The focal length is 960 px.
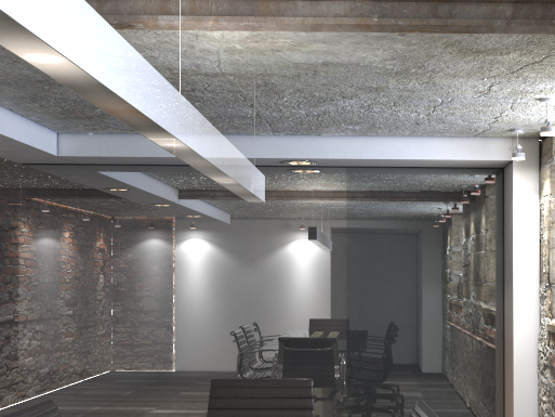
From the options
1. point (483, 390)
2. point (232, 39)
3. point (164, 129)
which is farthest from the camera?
point (483, 390)

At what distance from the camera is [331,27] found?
9.65 feet

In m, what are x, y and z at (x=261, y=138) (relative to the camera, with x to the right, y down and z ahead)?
(-0.09, -0.41, 5.75)

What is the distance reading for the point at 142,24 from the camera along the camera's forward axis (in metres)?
2.98

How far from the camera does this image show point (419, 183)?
602 cm

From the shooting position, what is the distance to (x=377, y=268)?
6.01m

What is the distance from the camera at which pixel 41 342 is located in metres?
6.21

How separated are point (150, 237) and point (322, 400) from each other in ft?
4.90

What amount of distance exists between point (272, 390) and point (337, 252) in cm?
180

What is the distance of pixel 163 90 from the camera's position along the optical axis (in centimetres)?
216

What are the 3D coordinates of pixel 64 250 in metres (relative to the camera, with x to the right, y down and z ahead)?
(-1.34, 0.27, 6.24)

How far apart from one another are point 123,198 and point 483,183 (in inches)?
89.5

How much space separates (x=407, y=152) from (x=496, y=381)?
61.4 inches

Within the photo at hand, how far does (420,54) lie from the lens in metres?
3.63

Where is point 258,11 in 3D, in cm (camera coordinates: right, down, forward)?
(-5, -59, 296)

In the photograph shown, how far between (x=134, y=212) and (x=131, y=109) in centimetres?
433

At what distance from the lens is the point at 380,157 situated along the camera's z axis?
5.67 m

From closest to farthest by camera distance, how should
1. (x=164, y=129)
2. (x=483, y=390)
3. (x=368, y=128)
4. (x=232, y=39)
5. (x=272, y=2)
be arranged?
(x=164, y=129)
(x=272, y=2)
(x=232, y=39)
(x=368, y=128)
(x=483, y=390)

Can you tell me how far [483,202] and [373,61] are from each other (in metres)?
2.46

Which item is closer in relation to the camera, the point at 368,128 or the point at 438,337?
the point at 368,128

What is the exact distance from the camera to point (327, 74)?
13.2 feet

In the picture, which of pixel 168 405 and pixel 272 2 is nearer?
pixel 272 2
